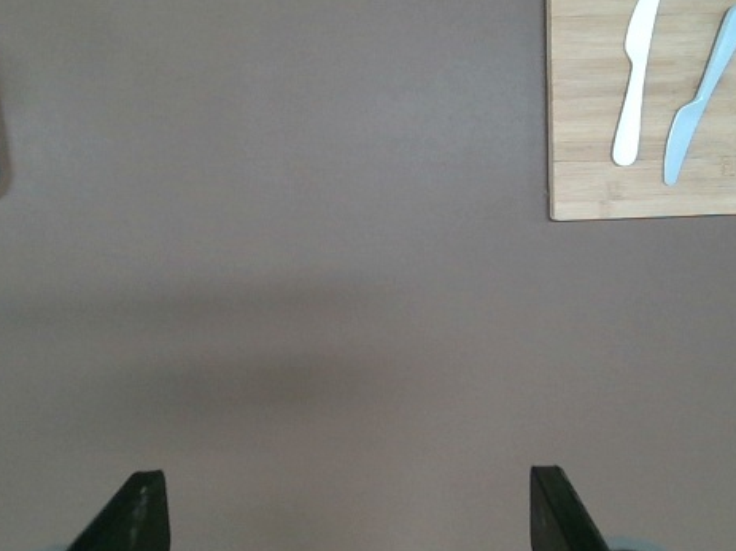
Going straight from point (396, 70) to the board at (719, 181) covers 322 millimeters.
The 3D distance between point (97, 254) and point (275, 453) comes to 261 millimeters.
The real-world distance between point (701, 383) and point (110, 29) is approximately 666 millimeters.
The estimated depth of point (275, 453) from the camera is 624 millimeters.
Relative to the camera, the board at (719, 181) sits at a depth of 563 millimeters.
